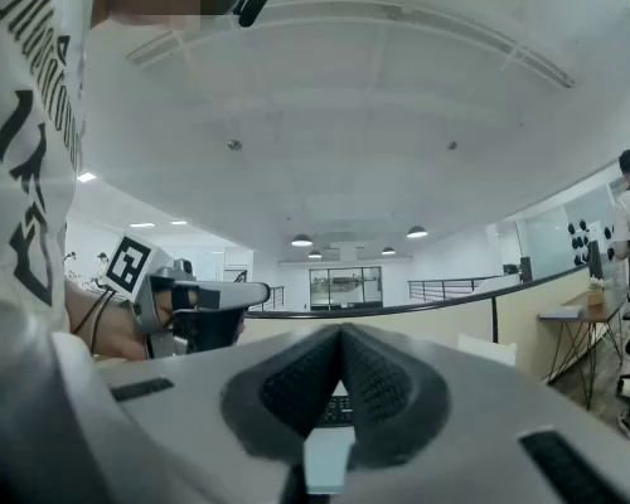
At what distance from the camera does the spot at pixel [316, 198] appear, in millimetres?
Depth: 4736 millimetres.
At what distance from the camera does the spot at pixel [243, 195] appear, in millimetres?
Depth: 4240 millimetres.
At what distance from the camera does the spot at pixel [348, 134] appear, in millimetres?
Depth: 2744 millimetres.
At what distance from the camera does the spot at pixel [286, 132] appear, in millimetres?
Depth: 2747 millimetres.
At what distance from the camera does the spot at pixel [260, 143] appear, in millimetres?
Depth: 2913 millimetres.
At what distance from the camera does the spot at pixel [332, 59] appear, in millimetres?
Depth: 1577 millimetres.
